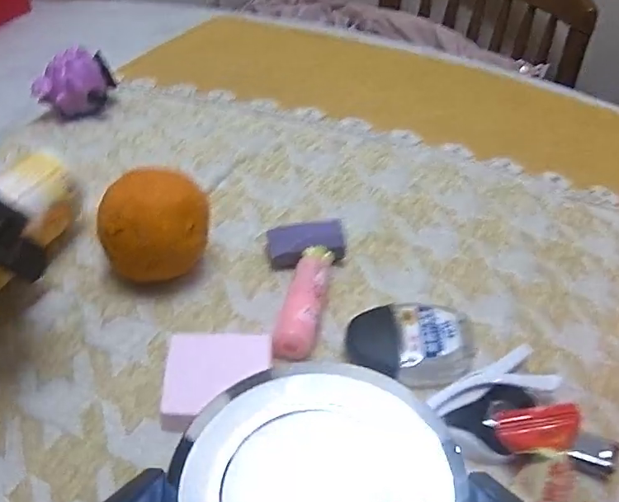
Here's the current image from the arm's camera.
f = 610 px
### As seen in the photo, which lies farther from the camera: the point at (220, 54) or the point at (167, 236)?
point at (220, 54)

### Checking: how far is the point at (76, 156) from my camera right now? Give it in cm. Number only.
37.7

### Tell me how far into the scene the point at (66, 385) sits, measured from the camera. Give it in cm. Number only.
23.5

